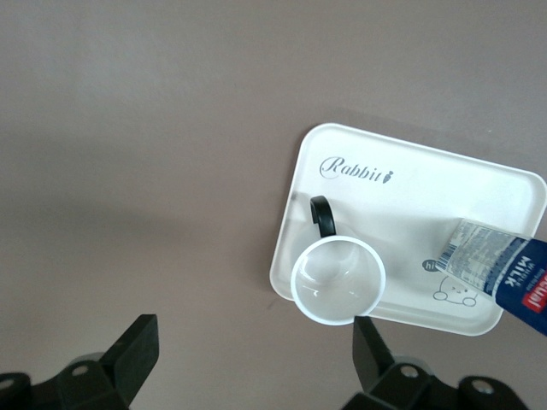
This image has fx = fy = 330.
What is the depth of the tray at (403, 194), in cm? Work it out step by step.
Physical span ≈ 22.1 cm
Opposite edges: (387, 318), (430, 148)
Apparent span = √((430 - 387)² + (318 - 148)²) = 175 px
Depth = focal length × physical span / apparent span = 330 × 22.1 / 175 = 41.7 cm
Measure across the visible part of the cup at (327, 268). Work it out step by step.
Physical span ≈ 10.9 cm
Opposite edges: (299, 239), (368, 312)
Apparent span = √((368 - 299)² + (312 - 239)²) = 100 px
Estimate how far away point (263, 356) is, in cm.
44.3
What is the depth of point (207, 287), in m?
0.420
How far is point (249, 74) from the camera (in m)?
0.369
